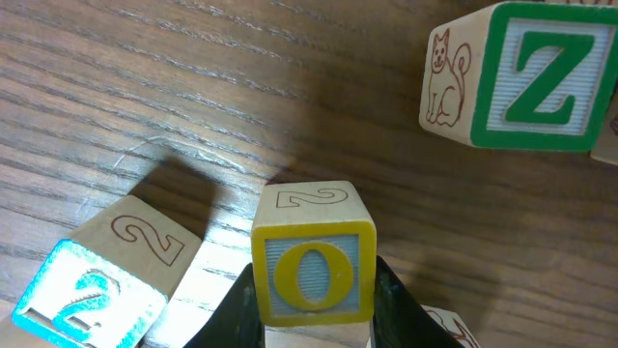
If you extend the line from the block @ (314, 228) through the cube @ (522, 67) beyond the cube @ (522, 67), does it keep heading right or left horizontally?
right

In the camera's view, should the gripper head right or left to get from the cube @ (522, 67) to the block @ (314, 228)?
left

If you scatter-plot the objects' pixel coordinates on matplotlib's default y-up axes without inverting them, which of the cube @ (522, 67) or the block @ (314, 228) is plotted lower?
the cube

If you scatter-plot the objects' pixel coordinates on matplotlib's default y-up axes without inverting them, which of the cube @ (522, 67) or the block @ (314, 228) is plotted higher?
the block

